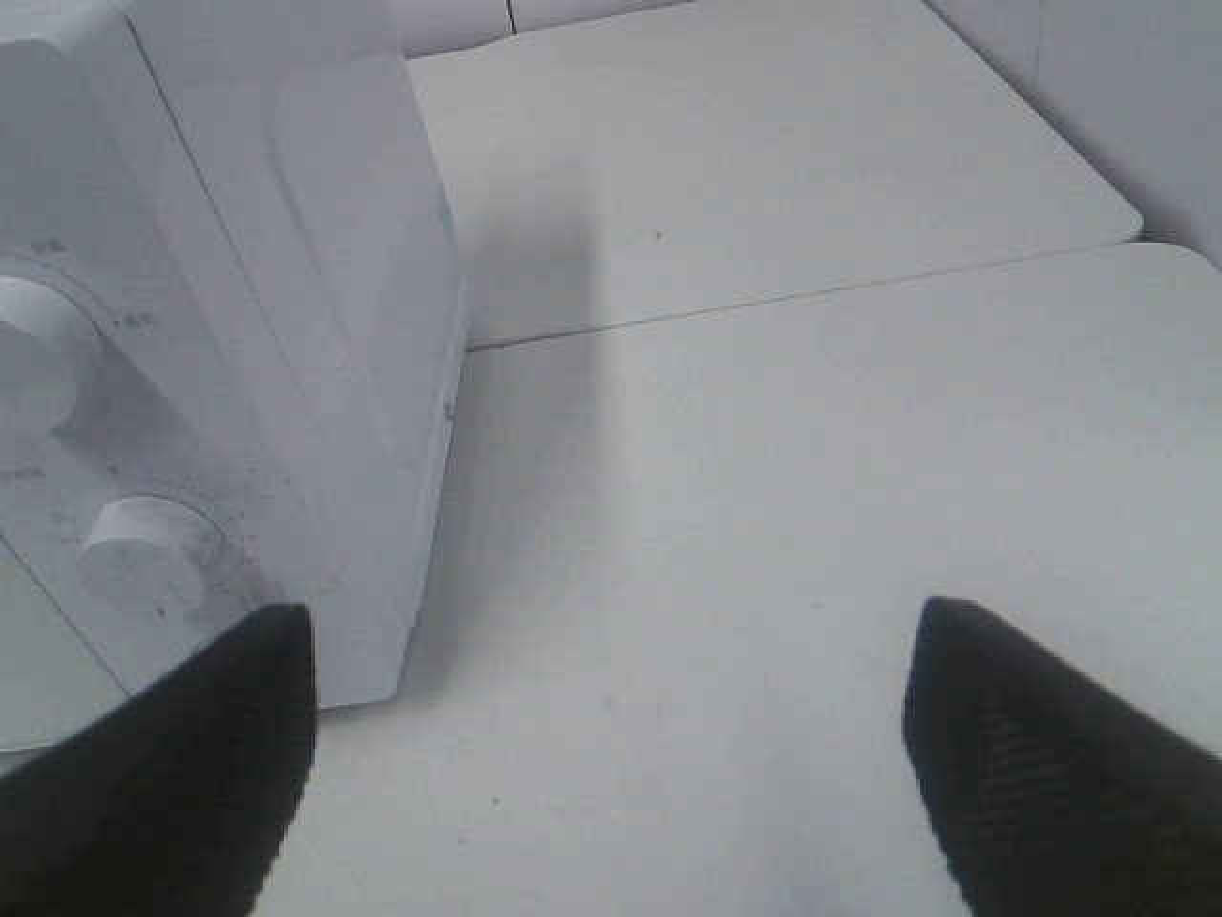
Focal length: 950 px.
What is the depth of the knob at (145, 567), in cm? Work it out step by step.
True size ≈ 3.6 cm
Edge pixels: (129, 609), (172, 501)
Size in the image = √((172 − 129)² + (609 − 501)²) = 116 px
Depth = focal length × true size / size in the image = 950 × 3.6 / 116 = 29.5 cm
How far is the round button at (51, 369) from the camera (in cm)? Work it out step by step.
True size ≈ 3.6 cm
Edge pixels: (51, 289), (51, 428)
Size in the image = 428 − 289 = 139 px
Depth = focal length × true size / size in the image = 950 × 3.6 / 139 = 24.6 cm
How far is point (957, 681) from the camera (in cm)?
10.6
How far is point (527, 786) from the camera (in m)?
0.331
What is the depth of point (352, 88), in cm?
39.0
